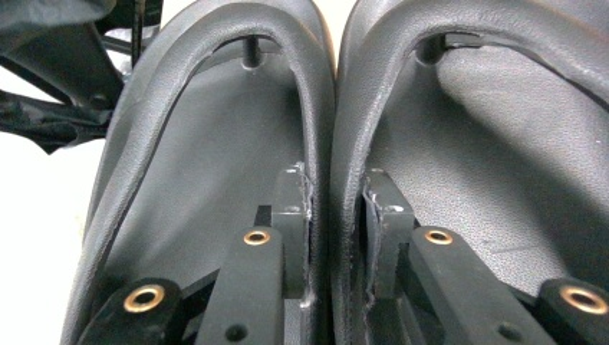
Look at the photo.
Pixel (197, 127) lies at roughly 0.18 metres from the camera.
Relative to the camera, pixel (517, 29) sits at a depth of 0.08 metres.
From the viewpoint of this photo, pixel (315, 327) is 0.09 metres away.
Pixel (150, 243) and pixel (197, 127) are 0.07 metres apart.
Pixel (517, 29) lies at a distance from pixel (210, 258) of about 0.14 metres.
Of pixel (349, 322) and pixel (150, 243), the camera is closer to pixel (349, 322).
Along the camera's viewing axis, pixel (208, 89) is 0.19 metres out.
